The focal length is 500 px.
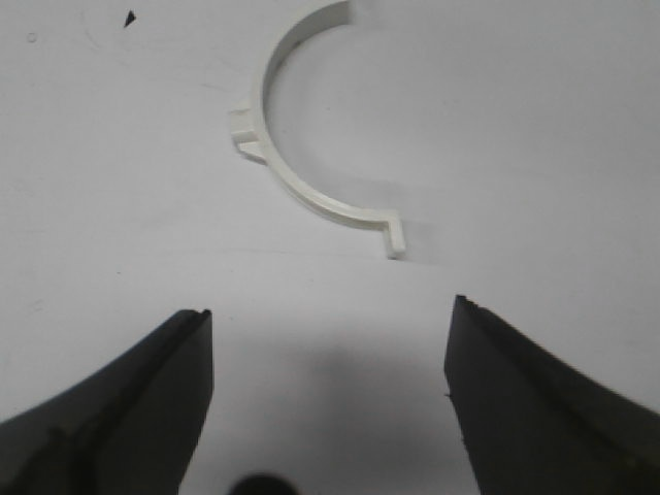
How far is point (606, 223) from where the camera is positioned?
0.266 metres

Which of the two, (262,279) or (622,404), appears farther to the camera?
(262,279)

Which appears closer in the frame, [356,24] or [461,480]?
[461,480]

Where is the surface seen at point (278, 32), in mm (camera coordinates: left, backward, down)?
(29, -281, -106)

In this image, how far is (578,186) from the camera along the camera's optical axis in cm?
27.0

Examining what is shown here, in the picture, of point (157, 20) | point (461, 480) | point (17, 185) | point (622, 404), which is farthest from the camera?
point (157, 20)

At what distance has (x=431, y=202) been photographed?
263mm

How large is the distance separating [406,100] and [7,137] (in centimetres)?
20.8

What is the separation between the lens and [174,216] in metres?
0.256

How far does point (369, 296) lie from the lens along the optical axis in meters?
0.250

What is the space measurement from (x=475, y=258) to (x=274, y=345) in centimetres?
10.9

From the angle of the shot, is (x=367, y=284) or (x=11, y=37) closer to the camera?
(x=367, y=284)

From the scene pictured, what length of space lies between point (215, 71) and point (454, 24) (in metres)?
0.137

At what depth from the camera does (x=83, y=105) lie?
0.873 feet

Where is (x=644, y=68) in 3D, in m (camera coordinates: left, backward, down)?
(-0.177, -0.288, -0.088)

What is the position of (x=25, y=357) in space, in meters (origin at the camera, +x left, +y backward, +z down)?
(0.142, -0.238, 0.062)

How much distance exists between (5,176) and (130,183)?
0.202ft

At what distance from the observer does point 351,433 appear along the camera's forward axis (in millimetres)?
235

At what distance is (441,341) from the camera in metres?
0.246

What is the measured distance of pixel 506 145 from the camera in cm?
27.3

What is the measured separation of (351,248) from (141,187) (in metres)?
0.111

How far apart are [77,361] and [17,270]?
0.177 feet

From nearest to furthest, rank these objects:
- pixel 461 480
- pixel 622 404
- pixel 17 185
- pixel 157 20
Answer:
pixel 622 404 < pixel 461 480 < pixel 17 185 < pixel 157 20
